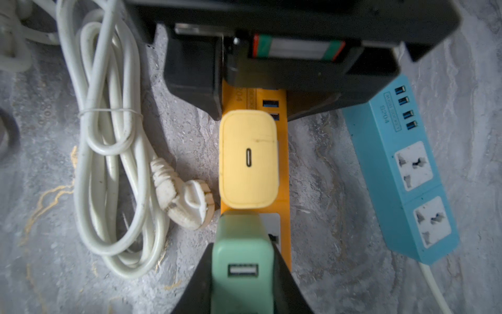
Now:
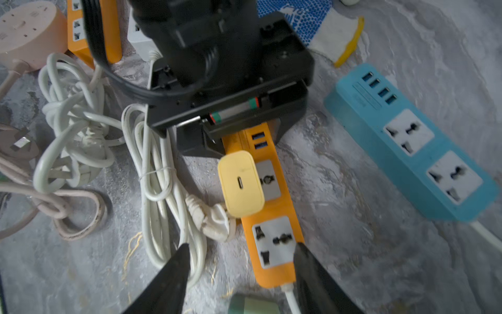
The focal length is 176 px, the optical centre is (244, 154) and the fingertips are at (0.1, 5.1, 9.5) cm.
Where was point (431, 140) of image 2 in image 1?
[428, 181]
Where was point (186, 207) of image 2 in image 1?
[150, 175]
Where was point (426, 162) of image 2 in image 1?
[417, 201]
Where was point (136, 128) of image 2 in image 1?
[84, 29]
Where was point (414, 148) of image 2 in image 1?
[412, 184]
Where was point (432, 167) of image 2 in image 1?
[420, 208]
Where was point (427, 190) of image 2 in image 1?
[408, 227]
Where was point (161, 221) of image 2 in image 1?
[108, 184]
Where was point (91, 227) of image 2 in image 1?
out of view
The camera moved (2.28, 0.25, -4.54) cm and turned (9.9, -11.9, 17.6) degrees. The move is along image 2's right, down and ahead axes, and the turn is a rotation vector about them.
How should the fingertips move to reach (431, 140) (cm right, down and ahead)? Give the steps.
Match in image 1: (428, 181)
Lens distortion: small
Corrected for the turn = (428, 181) rotated by (-9.9, 11.9, -17.6) degrees = (536, 142)
Shift in x = 536 - 431 = 105 px
Pixels from centre = 536 - 244 = 292 px
Depth = (focal length × move right - pixels from centre × move ahead) / shift = (176 × 2.28 - 292 × (-4.54)) / 105 = (401.28 - (-1325.68)) / 105 = 1726.96 / 105 = 16.4 cm
Right of the camera ≈ 17.6 cm
Down from the camera ≈ -1.2 cm
Offset = (right, down, depth) - fingertips = (17.6, -1.2, 16.4) - (0.1, 5.1, 9.5) = (17.5, -6.3, 6.9) cm
If I closed now, would that point be between the fingertips? no
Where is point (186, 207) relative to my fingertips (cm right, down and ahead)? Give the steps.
Match in image 1: (150, 175)
Lens distortion: small, but non-square pixels can throw off triangulation
Depth by eye ≈ 17.5 cm
Right of the camera ≈ -5.7 cm
Down from the camera ≈ 5.0 cm
Offset = (right, down, depth) - fingertips = (-5.7, 5.0, 17.5) - (0.1, 5.1, 9.5) = (-5.8, -0.1, 8.0) cm
If I closed now, would that point be between the fingertips? no
